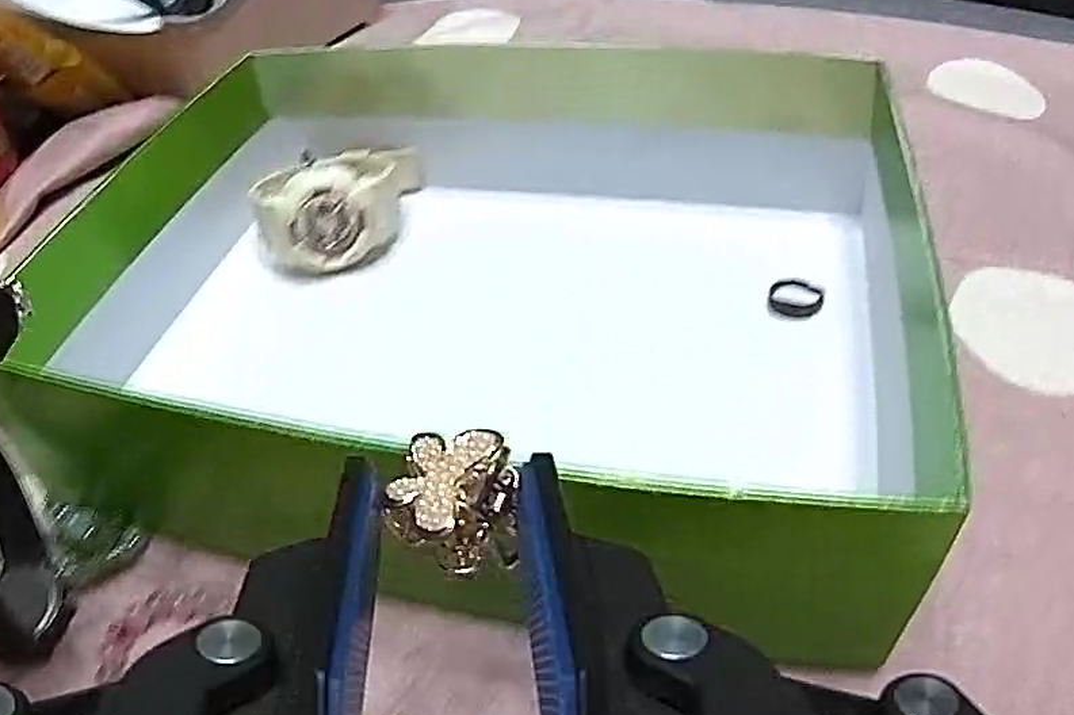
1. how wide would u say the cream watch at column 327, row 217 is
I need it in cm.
Maybe 6.0 centimetres.
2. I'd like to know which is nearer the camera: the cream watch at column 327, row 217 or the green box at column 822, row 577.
It's the green box.
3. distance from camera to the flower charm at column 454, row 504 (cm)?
Somewhere near 12.5 centimetres.
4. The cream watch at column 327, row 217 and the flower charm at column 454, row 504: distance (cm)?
They're about 22.2 centimetres apart.
